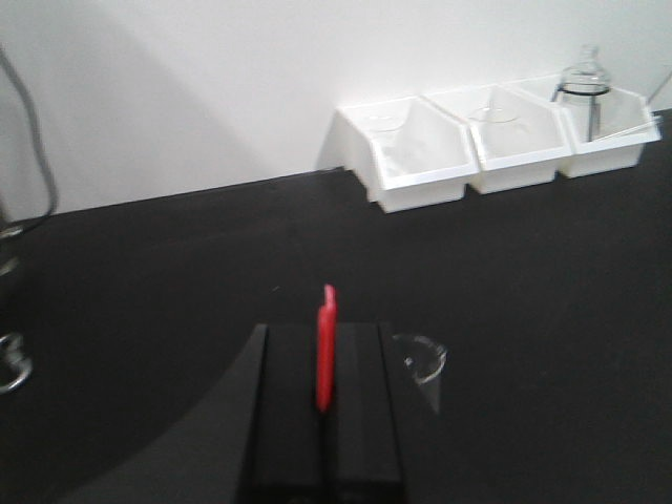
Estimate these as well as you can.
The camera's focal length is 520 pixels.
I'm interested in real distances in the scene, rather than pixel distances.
dist the spot at pixel x=440, y=294 to the spot at pixel x=131, y=49: 57.7 cm
dist the spot at pixel x=155, y=108 to the spot at pixel x=155, y=240: 22.0 cm
dist the spot at pixel x=168, y=65 to the spot at pixel x=650, y=169: 80.2 cm
the spot at pixel x=155, y=108 depth estimate: 83.4 cm
the spot at pixel x=543, y=337 depth from viewpoint: 54.8 cm
distance from camera to the spot at pixel x=440, y=294: 61.9 cm
the spot at pixel x=131, y=49 range from camera: 78.6 cm
depth of the spot at pixel x=168, y=65: 80.9 cm
